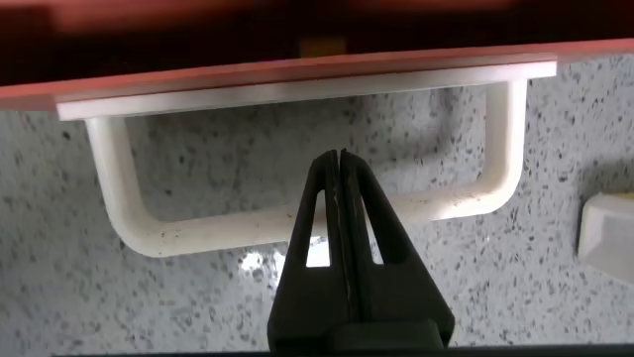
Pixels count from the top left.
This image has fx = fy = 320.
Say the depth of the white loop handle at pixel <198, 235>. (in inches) roughly 4.5in
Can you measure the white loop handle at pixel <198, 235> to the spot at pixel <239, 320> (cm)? roughly 7.1cm
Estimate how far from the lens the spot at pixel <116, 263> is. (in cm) roughly 14.9cm
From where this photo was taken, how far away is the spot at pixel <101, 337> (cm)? roughly 15.5cm
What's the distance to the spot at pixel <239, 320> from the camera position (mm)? roughly 162mm
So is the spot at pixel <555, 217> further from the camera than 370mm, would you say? no
